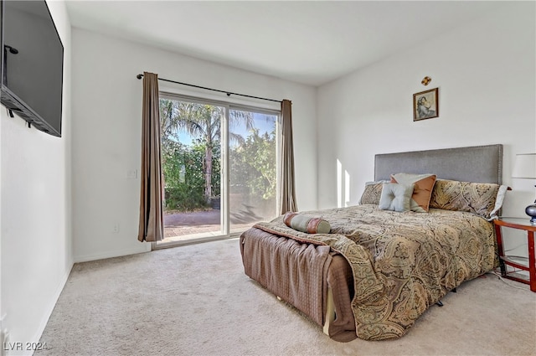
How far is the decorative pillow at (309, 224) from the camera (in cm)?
206.6
